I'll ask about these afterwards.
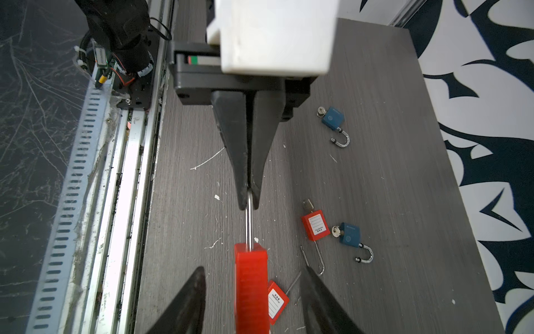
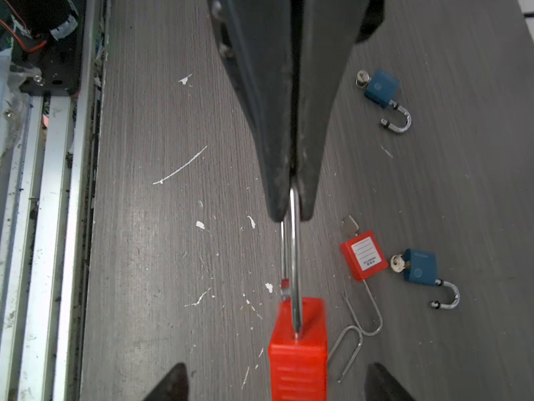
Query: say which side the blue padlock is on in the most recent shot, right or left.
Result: Right.
